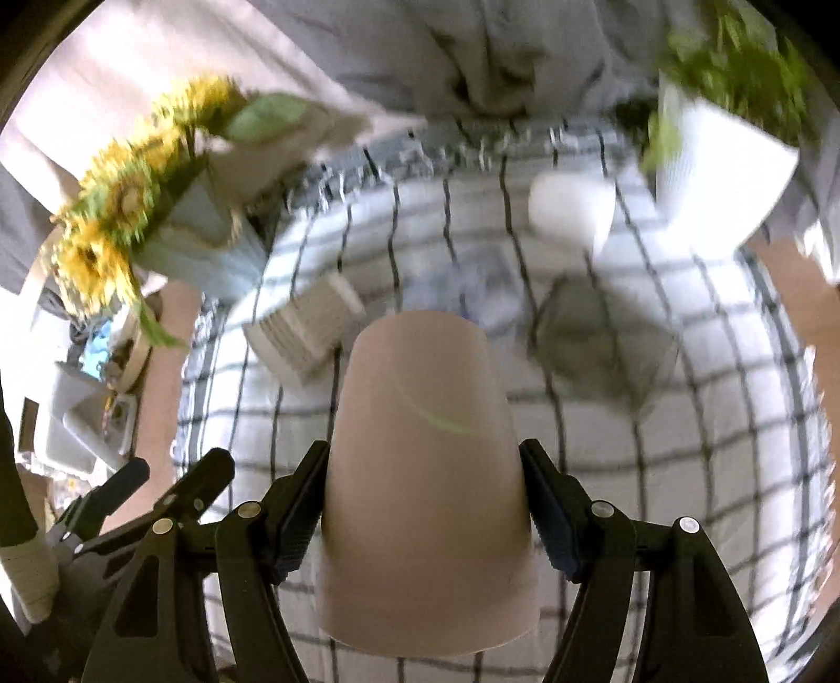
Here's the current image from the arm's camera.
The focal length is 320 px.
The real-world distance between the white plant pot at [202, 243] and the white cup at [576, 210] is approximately 35 cm.
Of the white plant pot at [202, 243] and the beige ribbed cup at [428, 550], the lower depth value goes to the beige ribbed cup.
